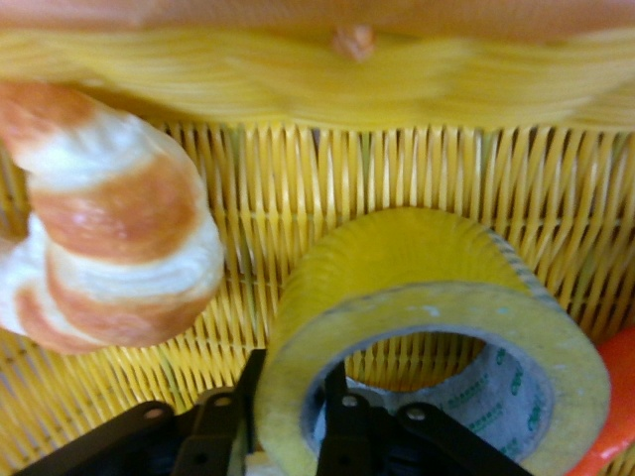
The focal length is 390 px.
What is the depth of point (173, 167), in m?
0.108
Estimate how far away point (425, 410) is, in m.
0.111
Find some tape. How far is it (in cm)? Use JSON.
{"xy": [402, 272], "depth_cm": 10.2}
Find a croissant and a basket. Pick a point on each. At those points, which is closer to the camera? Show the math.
Croissant: at (117, 263), depth ~ 10.6 cm
Basket: at (510, 138), depth ~ 12.7 cm
Compare the depths: 10.6 < 12.7
Closer to the camera: croissant
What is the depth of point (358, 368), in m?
0.181
